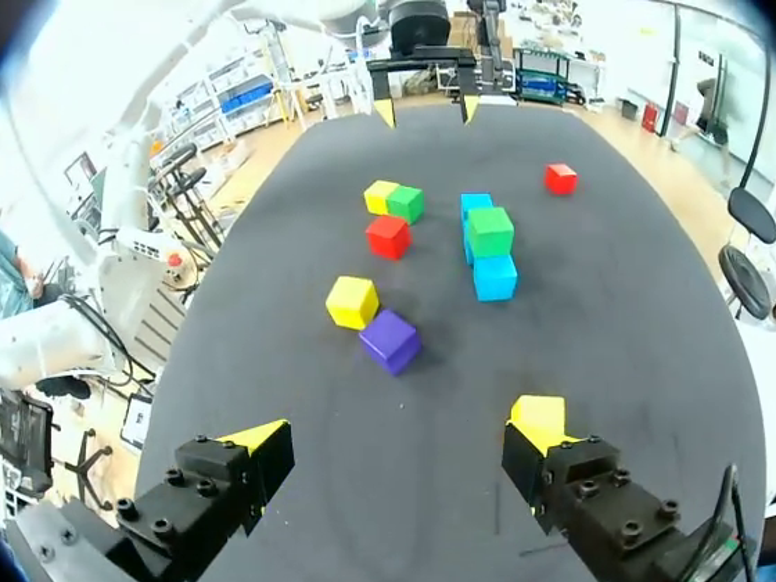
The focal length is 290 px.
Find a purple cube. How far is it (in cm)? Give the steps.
Pixel: (391, 340)
Endpoints: (373, 321), (411, 359)
Span in pixels = √((411 − 373)² + (359 − 321)²) = 54 px
Real span ≈ 3.9 cm
Depth = focal length × real span / span in pixels = 290 × 3.9 / 54 = 20.9 cm
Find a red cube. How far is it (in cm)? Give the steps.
Pixel: (388, 234)
Endpoints: (383, 257), (393, 217)
Span in pixels = √((393 − 383)² + (257 − 217)²) = 41 px
Real span ≈ 4.0 cm
Depth = focal length × real span / span in pixels = 290 × 4.0 / 41 = 28.3 cm
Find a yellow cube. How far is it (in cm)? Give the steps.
Pixel: (351, 304)
Endpoints: (344, 325), (360, 278)
Span in pixels = √((360 − 344)² + (325 − 278)²) = 50 px
Real span ≈ 4.0 cm
Depth = focal length × real span / span in pixels = 290 × 4.0 / 50 = 23.2 cm
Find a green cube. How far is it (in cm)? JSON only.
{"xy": [489, 227], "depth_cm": 20.6}
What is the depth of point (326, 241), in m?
0.310
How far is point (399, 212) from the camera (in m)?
0.299
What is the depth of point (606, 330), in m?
0.210
